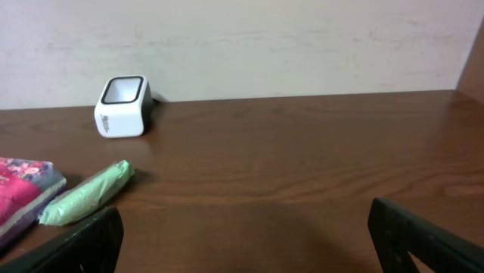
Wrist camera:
Operator: Forward distance along the gripper's axis, fingertips to the mint-green packet (mm)? Answer in JSON.
Robot: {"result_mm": 156}
Operator: Which way should the end effector shift to line up with the mint-green packet, left or right? Answer in JSON.
Robot: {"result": "left"}
